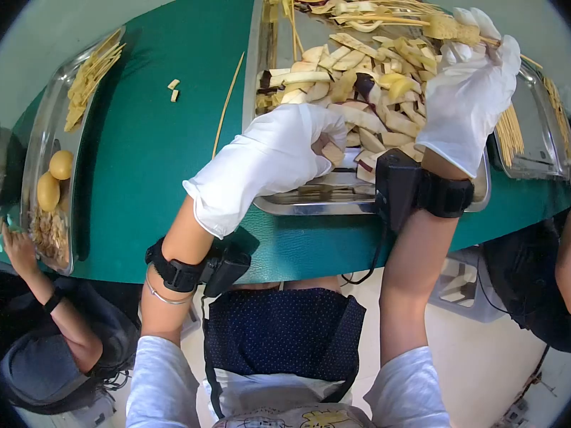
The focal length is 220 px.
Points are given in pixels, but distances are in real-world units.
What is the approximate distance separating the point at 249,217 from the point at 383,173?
0.538ft

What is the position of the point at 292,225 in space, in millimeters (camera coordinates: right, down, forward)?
(8, 13, 262)

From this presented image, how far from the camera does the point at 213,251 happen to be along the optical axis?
0.223 m

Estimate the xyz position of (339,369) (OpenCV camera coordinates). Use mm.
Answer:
(111, 325, 366)

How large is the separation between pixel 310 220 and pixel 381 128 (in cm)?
14.7

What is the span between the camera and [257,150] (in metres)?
0.151

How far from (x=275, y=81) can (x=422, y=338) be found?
373mm

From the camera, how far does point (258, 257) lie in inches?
10.46

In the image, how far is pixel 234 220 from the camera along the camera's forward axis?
16.6cm

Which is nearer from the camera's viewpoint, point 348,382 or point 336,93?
point 336,93

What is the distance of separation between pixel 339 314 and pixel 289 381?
0.173 m

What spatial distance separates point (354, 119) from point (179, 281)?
25.4 cm

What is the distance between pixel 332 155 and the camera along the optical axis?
207 mm

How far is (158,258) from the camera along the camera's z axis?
176mm

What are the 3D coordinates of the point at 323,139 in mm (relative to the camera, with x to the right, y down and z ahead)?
(39, -78, 219)

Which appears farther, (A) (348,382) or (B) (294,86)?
(A) (348,382)

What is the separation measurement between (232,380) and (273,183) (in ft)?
1.361

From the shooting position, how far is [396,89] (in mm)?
222

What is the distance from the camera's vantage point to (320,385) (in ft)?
1.110

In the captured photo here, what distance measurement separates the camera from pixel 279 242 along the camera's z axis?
0.868 feet
